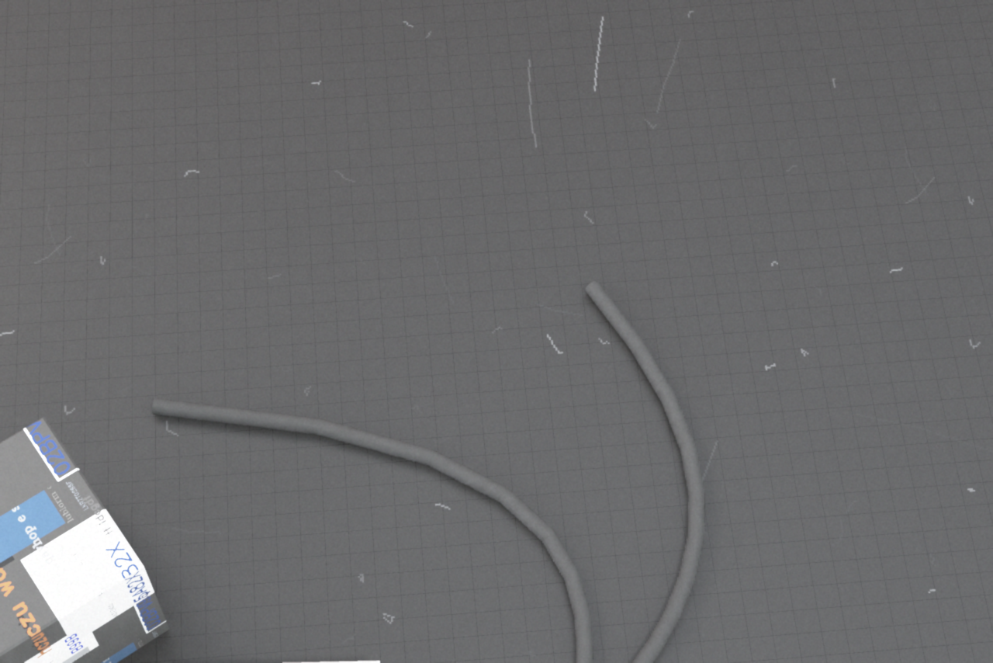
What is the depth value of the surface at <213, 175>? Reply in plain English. I'd estimate 808 millimetres.
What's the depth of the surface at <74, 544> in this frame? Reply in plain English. Roughly 658 millimetres.
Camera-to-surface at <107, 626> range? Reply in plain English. It's roughly 675 millimetres from the lens.
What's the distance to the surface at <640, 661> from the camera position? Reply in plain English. Estimated at 703 millimetres.
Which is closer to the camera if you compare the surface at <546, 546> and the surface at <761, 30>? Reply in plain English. The closer one is the surface at <546, 546>.
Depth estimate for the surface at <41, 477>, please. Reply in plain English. That's 670 millimetres.
